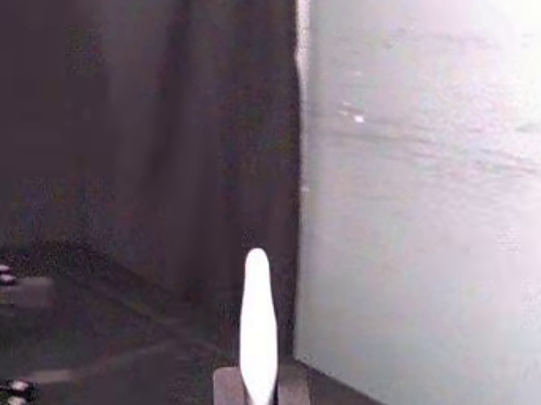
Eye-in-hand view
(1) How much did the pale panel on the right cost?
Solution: Can't tell from the photo.
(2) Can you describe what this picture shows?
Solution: A slender white object points upward at the bottom of the view, with dark fabric-like material behind it on the left and a pale, smudged panel on the right.
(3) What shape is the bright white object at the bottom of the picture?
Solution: Long and narrow, with a rounded tip.
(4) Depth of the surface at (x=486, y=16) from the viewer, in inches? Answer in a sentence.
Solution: The scene depth at the surface at (x=486, y=16) is 27.8 inches.
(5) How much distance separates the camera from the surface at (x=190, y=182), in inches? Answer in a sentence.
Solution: The camera is separated from the surface at (x=190, y=182) by 35.0 inches.
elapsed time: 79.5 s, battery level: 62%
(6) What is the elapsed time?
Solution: The elapsed time is 79.5 s.
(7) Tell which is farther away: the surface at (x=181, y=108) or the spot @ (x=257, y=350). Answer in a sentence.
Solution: Of the two, the surface at (x=181, y=108) and the spot @ (x=257, y=350), the farther is the surface at (x=181, y=108).
